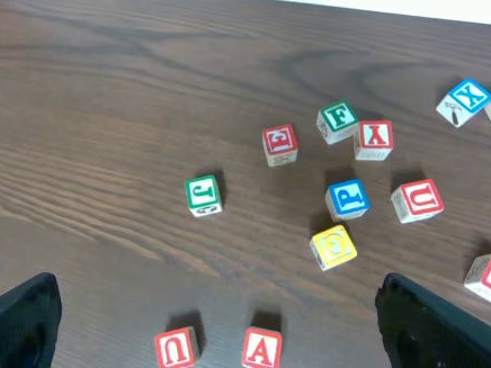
On a mirror-reversed display of this view, which side of the green-lettered cube at <202, 187> would the yellow-topped cube at <331, 244> show up on, left or right?
Left
Exchanging the green-lettered cube at <202, 187> with the yellow-topped cube at <331, 244>, does the yellow-topped cube at <331, 244> travel toward the image's left or right side?
Left
